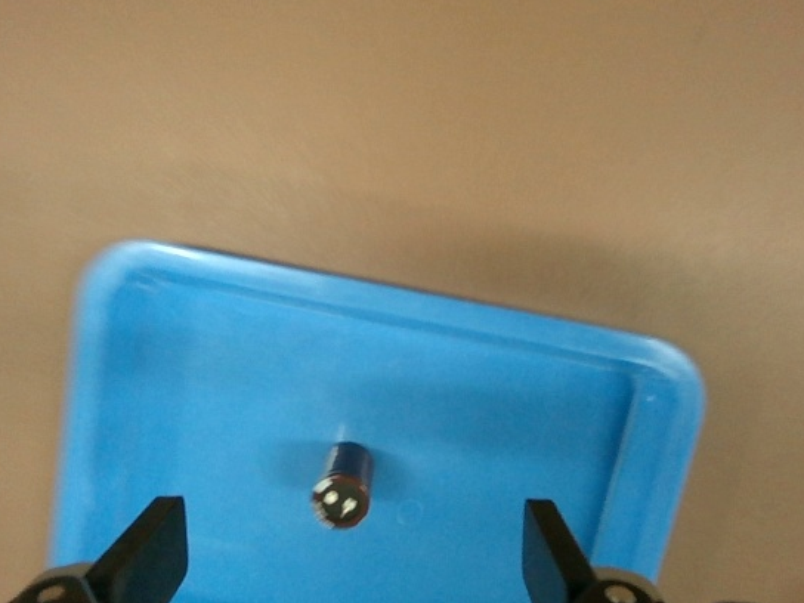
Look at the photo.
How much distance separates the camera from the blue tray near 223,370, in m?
0.325
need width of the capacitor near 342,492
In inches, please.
1.1
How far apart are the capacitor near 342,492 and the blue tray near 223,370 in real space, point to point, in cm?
9.9
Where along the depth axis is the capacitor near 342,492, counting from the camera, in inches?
11.3
